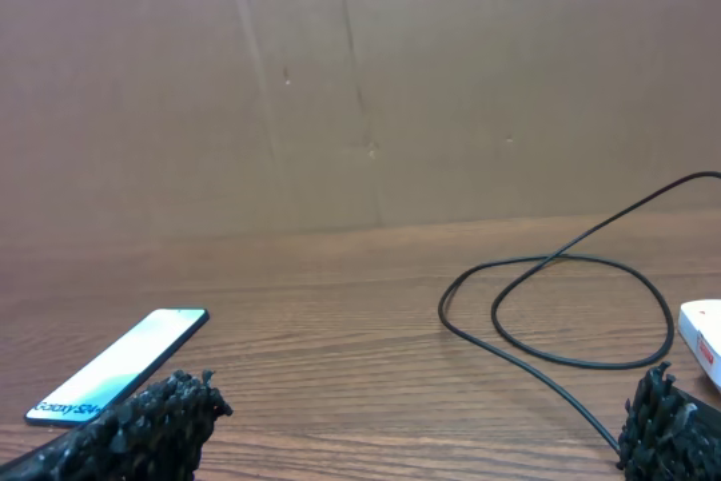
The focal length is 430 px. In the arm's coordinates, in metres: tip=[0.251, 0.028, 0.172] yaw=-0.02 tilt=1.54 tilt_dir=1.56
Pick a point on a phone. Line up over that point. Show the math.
Phone: at (123, 366)
Spot straight below the gripper: below the picture
Gap right in the picture ~ -0.312 m
Gap up in the picture ~ 0.241 m
Picture right, in the arm's axes = (cos(yaw), sin(yaw)) = (cos(-0.02), sin(-0.02)) = (1.000, -0.020)
Picture up, in the arm's axes = (-sin(yaw), cos(yaw)) = (0.020, 1.000)
Move = gap right * picture right + gap up * picture up = -0.312 * (1.000, -0.020) + 0.241 * (0.020, 1.000) = (-0.307, 0.247) m
Goal = tip + move = (0.251, 0.028) + (-0.307, 0.247) = (-0.056, 0.275) m
Distance to move = sqrt((-0.307)**2 + 0.247**2) = 0.394 m
Lined up to begin with (within 0.02 m)? 0.394 >= 0.02, so no
